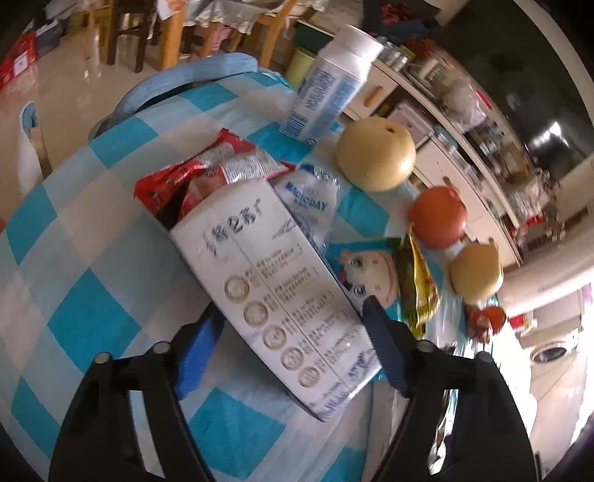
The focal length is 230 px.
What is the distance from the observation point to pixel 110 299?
0.10m

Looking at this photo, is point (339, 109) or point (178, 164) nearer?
point (178, 164)

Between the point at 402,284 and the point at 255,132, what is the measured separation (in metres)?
0.20

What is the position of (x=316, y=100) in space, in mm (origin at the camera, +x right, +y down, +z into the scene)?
(21, -130, 179)

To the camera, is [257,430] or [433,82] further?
[433,82]

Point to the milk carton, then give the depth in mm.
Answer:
[275,293], 97 mm

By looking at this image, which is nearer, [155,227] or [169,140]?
[155,227]

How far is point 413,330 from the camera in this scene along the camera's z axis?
163mm

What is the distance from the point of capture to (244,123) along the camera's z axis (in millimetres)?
208

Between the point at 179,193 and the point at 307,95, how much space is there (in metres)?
0.14

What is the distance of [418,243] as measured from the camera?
243 mm

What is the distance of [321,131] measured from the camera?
211mm

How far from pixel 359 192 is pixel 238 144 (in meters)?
0.14

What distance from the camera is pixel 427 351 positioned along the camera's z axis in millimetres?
67

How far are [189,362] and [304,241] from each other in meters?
0.07

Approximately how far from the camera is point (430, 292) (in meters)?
0.15

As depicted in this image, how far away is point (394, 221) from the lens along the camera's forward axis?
0.24 meters

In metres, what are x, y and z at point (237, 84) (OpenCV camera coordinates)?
(-0.071, -0.202, 0.235)
